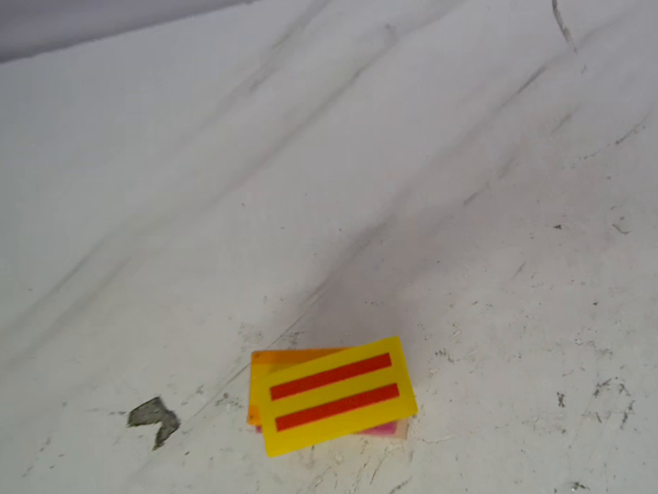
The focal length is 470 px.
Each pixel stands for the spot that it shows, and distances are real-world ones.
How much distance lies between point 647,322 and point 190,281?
10.99 inches

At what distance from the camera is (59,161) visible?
368 mm

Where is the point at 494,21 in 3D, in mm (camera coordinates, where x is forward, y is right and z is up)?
(335, 119, 148)

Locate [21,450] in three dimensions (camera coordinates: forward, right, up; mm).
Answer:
(303, -184, -116)

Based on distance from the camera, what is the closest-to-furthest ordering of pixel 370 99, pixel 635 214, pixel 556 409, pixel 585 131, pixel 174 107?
1. pixel 556 409
2. pixel 635 214
3. pixel 585 131
4. pixel 370 99
5. pixel 174 107

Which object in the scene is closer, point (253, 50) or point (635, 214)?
point (635, 214)

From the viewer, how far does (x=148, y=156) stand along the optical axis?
0.355 meters

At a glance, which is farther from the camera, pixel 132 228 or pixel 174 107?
pixel 174 107

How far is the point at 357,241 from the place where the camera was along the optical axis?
11.91 inches

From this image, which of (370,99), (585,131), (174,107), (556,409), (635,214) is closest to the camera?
(556,409)

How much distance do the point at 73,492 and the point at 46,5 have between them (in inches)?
12.94

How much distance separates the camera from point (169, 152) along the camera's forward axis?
0.352 m

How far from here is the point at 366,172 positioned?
1.038 ft

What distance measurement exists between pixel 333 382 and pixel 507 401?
13.0 centimetres

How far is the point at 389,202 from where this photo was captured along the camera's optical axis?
30.7cm

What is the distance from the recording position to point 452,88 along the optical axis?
32.4cm

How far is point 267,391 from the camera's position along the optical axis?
0.180 meters

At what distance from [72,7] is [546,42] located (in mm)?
353

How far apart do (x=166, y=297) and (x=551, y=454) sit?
248 millimetres

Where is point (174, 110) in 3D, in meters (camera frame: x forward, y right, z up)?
(0.363, -0.107, 0.089)

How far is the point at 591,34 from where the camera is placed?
0.316m

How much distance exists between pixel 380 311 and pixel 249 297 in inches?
3.30

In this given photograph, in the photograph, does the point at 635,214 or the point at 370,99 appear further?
the point at 370,99
